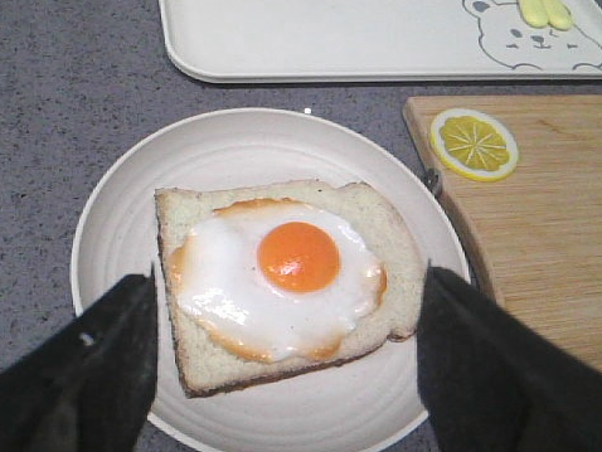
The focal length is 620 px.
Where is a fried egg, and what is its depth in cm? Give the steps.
Pixel: (277, 276)
Endpoints: (210, 217), (342, 338)
Span in the image = sqrt((342 - 210)^2 + (338 - 217)^2) = 179 px
True span: about 8.8 cm
Distance from the camera = focal length * true span / span in the image = 620 * 8.8 / 179 = 30.5 cm
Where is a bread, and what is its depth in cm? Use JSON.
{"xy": [210, 370], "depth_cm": 27.5}
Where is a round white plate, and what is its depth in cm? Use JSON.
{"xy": [330, 417], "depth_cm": 28.4}
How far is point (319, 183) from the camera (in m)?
0.350
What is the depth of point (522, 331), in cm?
8.9
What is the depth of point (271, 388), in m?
0.290
